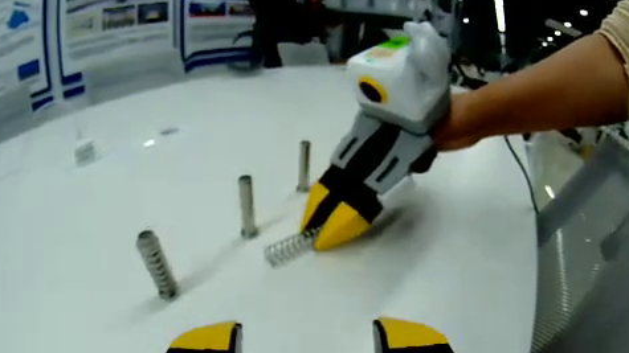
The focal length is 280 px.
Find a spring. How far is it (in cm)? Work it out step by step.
Pixel: (290, 247)
Edges: (266, 258), (314, 238)
Apparent size = √((314 - 266)² + (258 - 238)²) = 52 px
Real size ≈ 4.5 cm
Distance from the camera = focal length × real size / apparent size = 280 × 4.5 / 52 = 24.2 cm
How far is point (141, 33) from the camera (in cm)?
160.7
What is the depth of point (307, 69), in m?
1.34
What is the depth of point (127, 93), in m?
0.88
